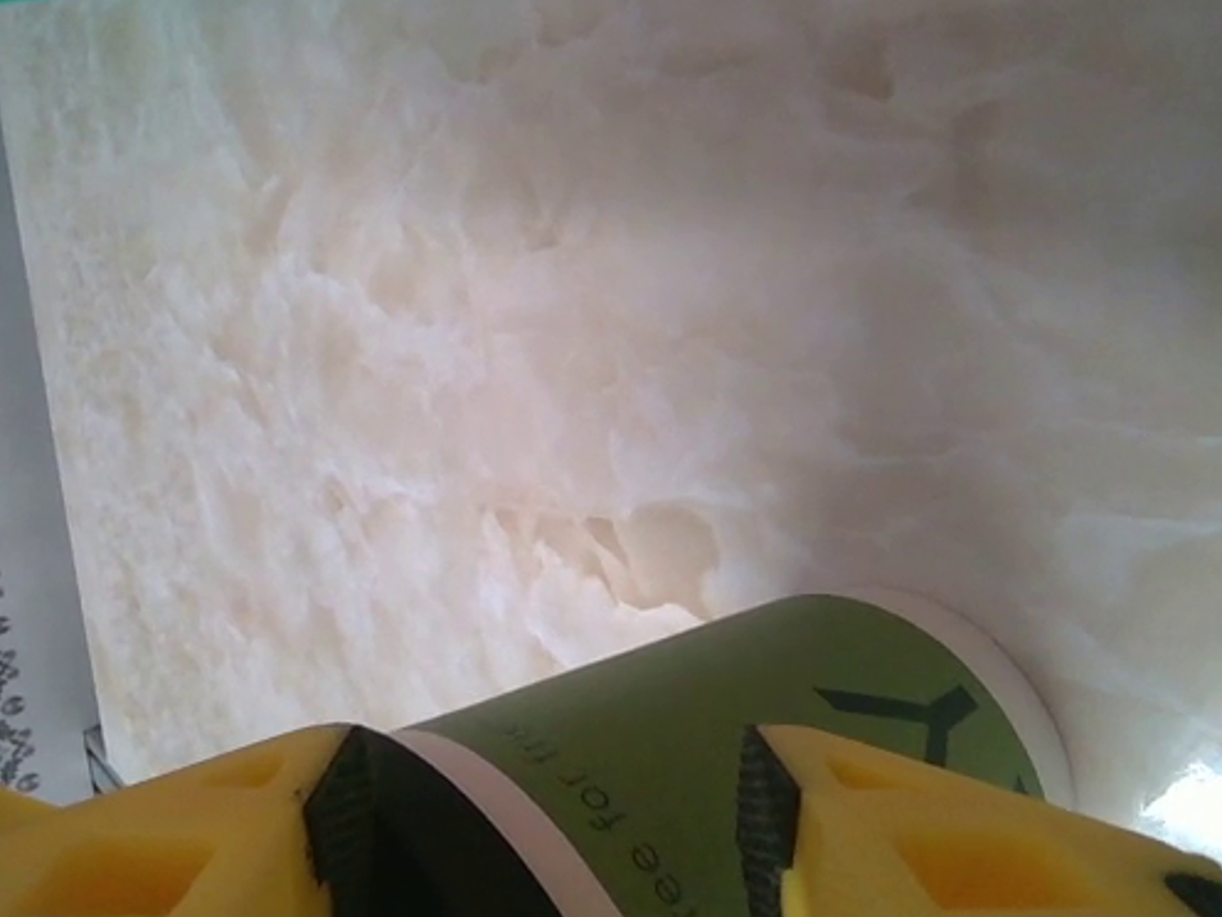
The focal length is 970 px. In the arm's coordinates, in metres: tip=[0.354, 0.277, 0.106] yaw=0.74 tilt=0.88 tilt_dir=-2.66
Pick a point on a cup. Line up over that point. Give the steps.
Cup: at (691, 730)
Going straight down, the gripper lands at: (1017, 529)
Offset right in the image: about -0.007 m
Offset up in the image: about -0.010 m
Image right, in the arm's axes = (cos(yaw), sin(yaw)) = (cos(0.74), sin(0.74)) = (0.738, 0.674)
Image up, in the arm's axes = (-sin(yaw), cos(yaw)) = (-0.674, 0.738)
Move = offset right * image right + offset up * image up = -0.007 * (0.738, 0.674) + (-0.010) * (-0.674, 0.738) = (0.002, -0.012) m
New position = tip + move = (0.354, 0.277) + (0.002, -0.012) = (0.356, 0.265) m
Length of the move = sqrt(0.002^2 + (-0.012)^2) = 0.012 m
Lined up already (within 0.02 m)? 0.012 < 0.02, so yes
